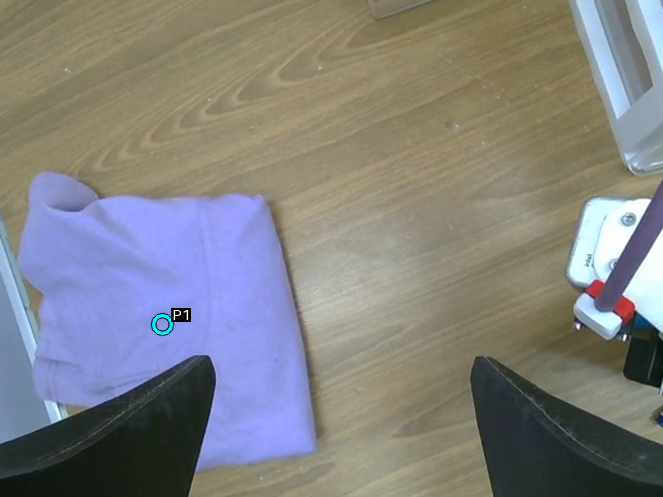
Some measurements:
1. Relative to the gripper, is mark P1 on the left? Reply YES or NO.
YES
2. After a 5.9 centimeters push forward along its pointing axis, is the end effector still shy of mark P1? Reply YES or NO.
YES
